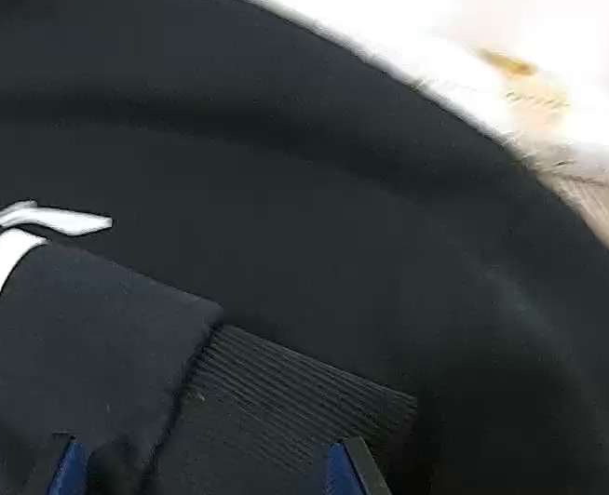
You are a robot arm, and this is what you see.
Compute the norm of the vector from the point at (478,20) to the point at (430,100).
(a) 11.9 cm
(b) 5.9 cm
a
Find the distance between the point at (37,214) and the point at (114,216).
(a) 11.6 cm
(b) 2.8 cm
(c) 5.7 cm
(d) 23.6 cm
b
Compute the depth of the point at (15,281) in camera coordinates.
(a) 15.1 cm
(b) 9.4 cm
a
